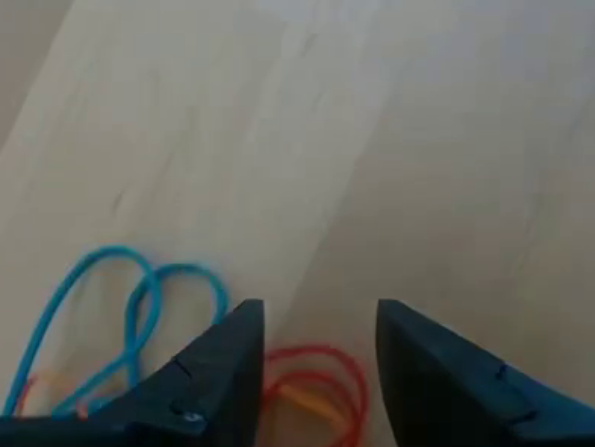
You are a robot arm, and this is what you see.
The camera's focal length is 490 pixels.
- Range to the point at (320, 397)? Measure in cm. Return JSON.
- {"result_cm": 12.4}
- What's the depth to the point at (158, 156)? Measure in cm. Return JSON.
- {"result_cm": 13.0}
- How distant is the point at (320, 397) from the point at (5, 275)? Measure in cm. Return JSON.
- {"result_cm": 9.1}
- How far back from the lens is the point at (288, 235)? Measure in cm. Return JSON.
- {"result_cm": 12.9}
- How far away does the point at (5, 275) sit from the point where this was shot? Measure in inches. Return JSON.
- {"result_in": 5.1}
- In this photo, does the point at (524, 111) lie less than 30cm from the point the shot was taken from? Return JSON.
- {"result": true}
